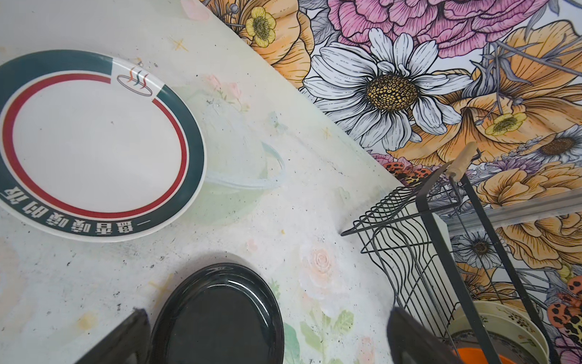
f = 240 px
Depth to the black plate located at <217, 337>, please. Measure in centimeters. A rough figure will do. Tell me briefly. 24 centimeters or so.
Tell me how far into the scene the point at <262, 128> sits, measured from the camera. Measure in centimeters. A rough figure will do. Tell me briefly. The point at <262, 128> sits about 41 centimeters away.
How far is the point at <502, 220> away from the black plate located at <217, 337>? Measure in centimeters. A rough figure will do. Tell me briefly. Best guess: 90 centimeters.
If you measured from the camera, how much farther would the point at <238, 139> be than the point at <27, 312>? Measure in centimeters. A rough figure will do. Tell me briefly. 20 centimeters more distance.
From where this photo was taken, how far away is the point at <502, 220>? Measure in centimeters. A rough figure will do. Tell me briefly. Approximately 79 centimeters.
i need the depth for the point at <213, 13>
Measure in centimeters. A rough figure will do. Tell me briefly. I'd say 44 centimeters.
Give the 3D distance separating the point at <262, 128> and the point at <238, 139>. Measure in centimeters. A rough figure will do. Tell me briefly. I'd say 6 centimeters.
